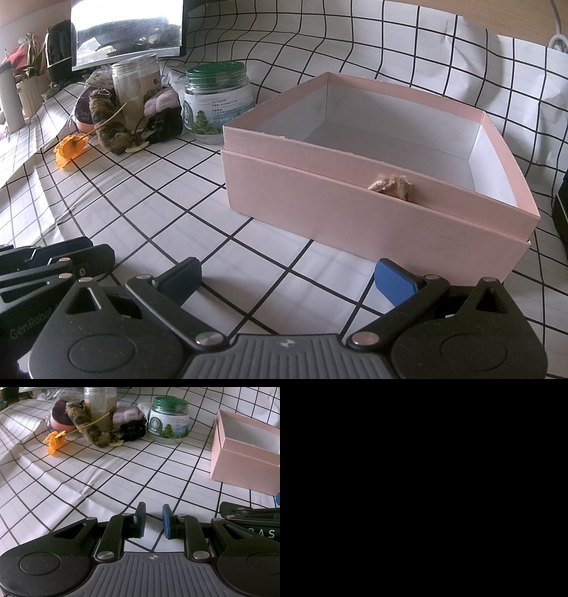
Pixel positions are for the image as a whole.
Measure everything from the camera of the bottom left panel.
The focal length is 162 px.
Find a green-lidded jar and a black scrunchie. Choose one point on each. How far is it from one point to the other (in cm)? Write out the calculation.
Green-lidded jar: at (169, 420), depth ≈ 27.5 cm
Black scrunchie: at (133, 430), depth ≈ 29.6 cm
Offset in the image plane ≈ 6.7 cm
Depth offset = 29.6 - 27.5 = 2.1 cm
Straight-line distance = √(offset in the image plane² + depth offset²) = √(6.7² + 2.1²) = 7.0 cm
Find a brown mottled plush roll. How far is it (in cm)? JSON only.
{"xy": [90, 428], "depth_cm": 27.0}
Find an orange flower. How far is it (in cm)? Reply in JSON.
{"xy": [55, 438], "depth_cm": 23.8}
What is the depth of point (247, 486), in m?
0.211
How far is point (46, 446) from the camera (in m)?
0.273
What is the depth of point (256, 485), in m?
0.204
